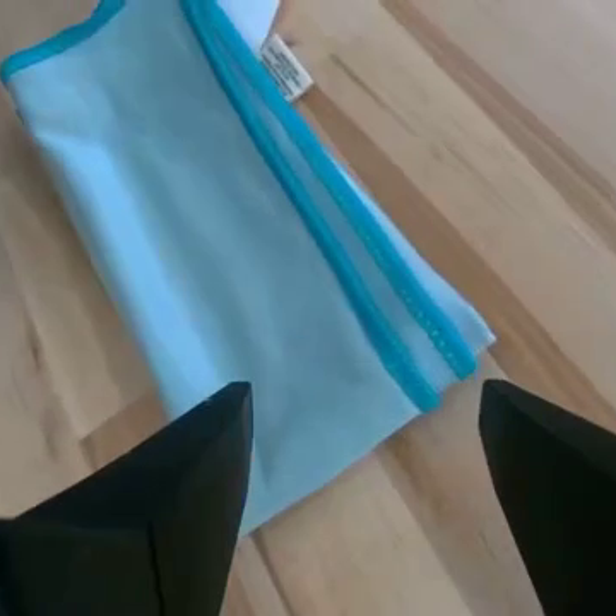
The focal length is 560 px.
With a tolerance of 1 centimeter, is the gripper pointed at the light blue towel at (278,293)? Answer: no
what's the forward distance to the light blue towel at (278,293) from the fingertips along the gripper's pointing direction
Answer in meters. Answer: 0.080 meters
